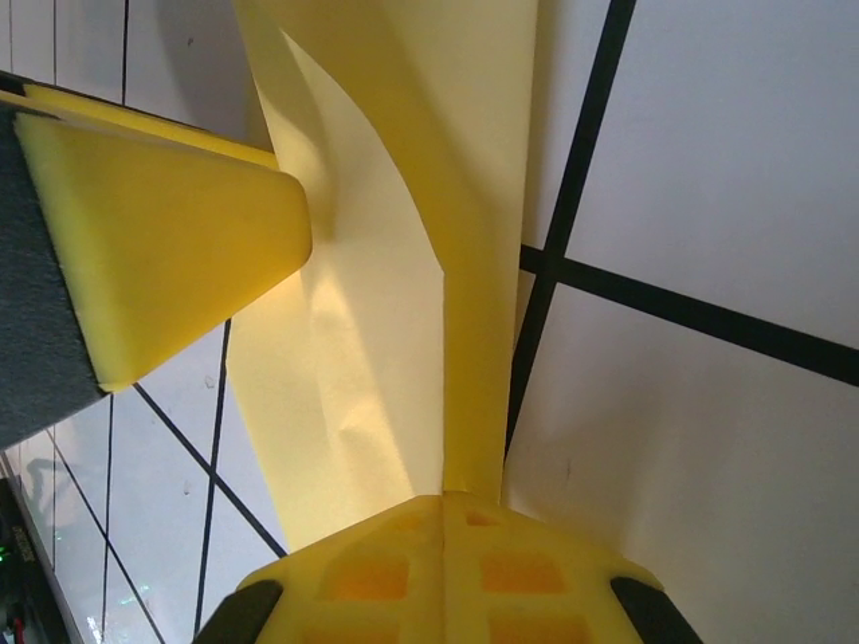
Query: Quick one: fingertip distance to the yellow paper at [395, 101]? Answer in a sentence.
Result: The distance from the fingertips to the yellow paper at [395, 101] is 8 centimetres.
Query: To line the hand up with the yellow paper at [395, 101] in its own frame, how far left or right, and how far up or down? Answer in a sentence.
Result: The sideways and vertical offset from the gripper's axis to the yellow paper at [395, 101] is 1 centimetre to the left and 7 centimetres up.
